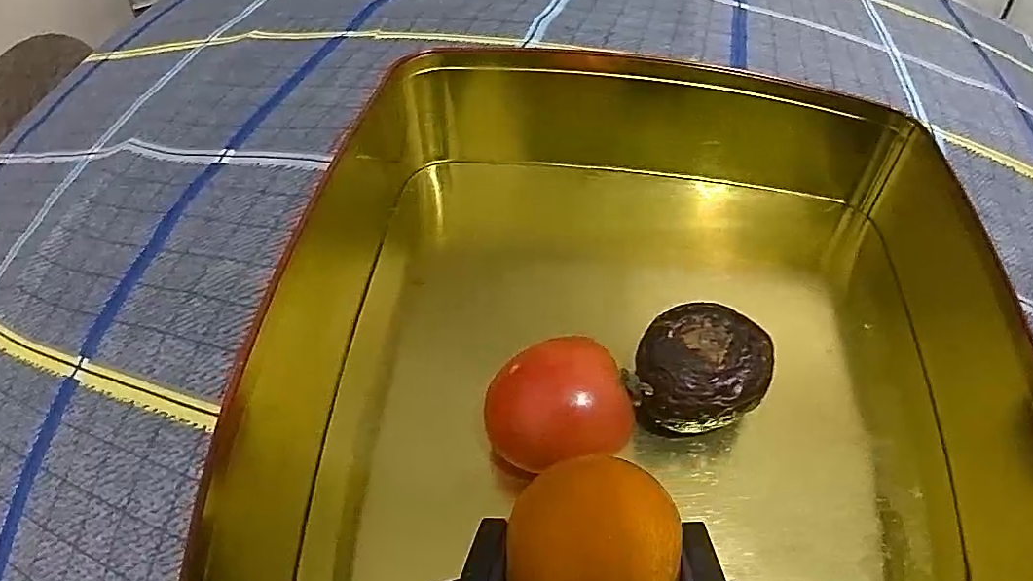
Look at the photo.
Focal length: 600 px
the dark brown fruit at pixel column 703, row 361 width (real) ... 0.033 m
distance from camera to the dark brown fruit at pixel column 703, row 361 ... 0.141 m
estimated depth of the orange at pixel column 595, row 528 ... 0.098 m
